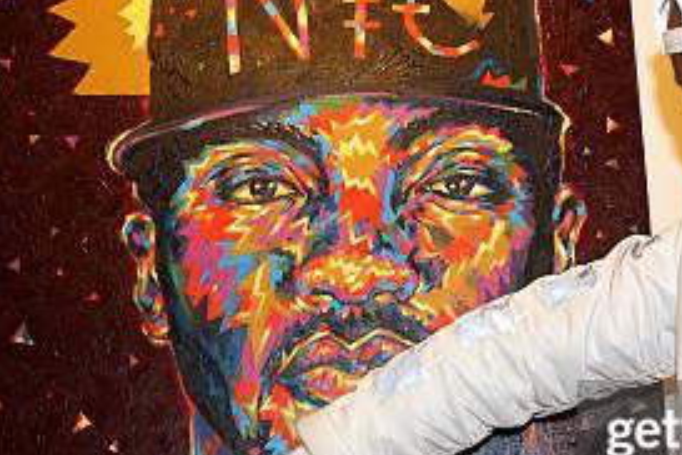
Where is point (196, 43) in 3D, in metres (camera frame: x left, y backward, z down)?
(0.21, -1.50, -0.26)

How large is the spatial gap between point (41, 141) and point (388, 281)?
1.77 ft

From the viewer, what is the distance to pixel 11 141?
1496mm

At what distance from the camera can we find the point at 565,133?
4.58 feet

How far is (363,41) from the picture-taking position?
147 cm

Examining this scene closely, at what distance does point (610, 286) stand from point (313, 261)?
406mm

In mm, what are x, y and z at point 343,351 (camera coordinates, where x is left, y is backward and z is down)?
(-5, -1343, 165)

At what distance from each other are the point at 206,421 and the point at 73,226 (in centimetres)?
34

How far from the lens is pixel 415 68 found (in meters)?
1.45

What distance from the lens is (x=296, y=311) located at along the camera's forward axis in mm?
1366

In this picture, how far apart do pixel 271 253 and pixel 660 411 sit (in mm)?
566

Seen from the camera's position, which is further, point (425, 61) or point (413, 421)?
point (425, 61)

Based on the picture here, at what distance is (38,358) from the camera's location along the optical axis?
139 cm

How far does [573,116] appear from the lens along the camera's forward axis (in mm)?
1403

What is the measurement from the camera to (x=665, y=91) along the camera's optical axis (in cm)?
145

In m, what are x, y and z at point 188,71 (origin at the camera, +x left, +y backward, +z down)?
(0.21, -1.49, -0.22)

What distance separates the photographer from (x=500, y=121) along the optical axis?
1410 mm

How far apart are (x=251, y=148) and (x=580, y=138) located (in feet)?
1.51

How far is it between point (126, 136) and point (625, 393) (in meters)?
0.78

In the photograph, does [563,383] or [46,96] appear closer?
[563,383]
